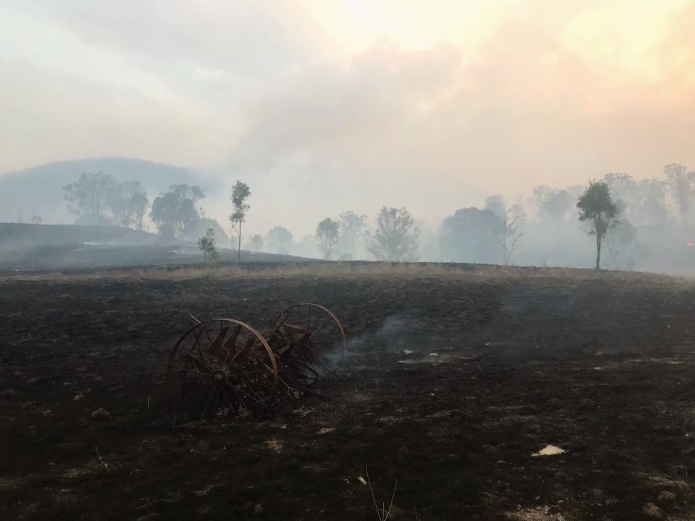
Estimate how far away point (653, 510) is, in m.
5.34
